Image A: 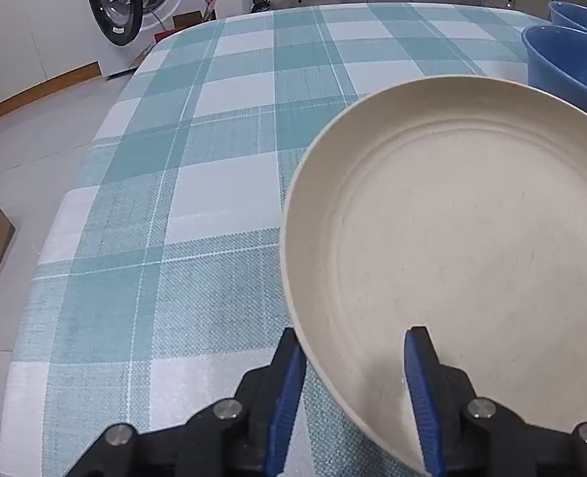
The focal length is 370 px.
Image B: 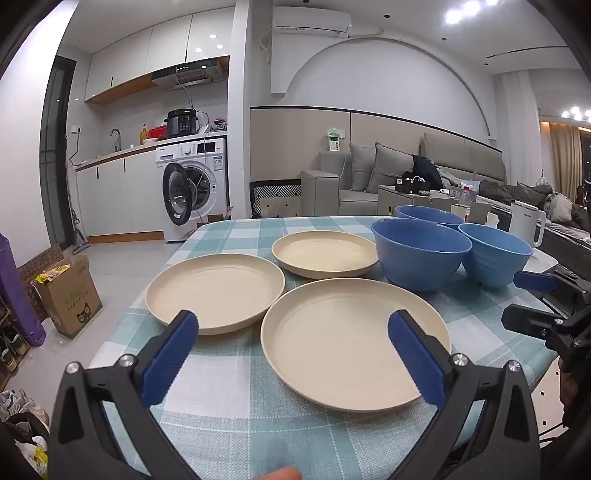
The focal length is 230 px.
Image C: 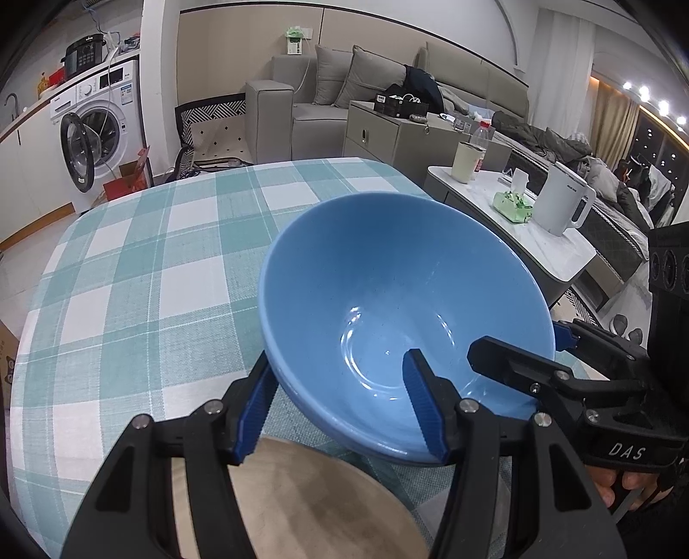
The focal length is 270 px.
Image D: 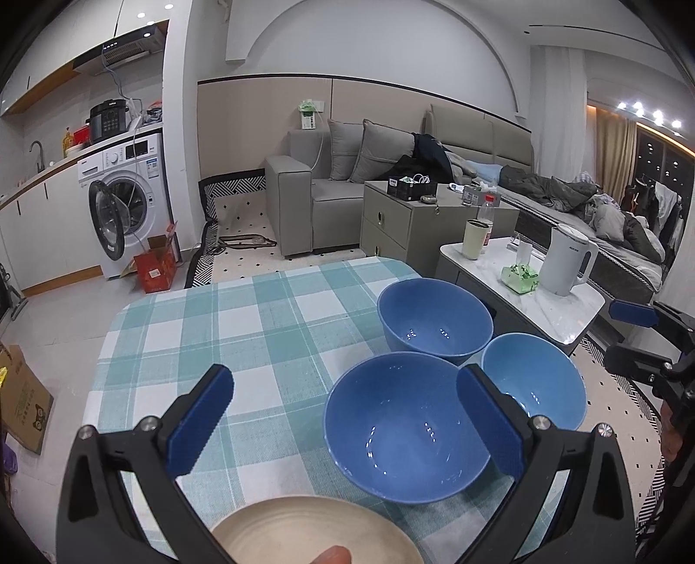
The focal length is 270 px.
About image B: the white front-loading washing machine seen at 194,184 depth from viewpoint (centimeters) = 149.3
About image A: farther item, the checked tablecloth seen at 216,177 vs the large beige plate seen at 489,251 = checked tablecloth
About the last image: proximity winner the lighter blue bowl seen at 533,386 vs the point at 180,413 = point at 180,413
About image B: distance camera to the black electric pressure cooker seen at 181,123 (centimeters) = 153.6
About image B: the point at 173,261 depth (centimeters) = 41.4
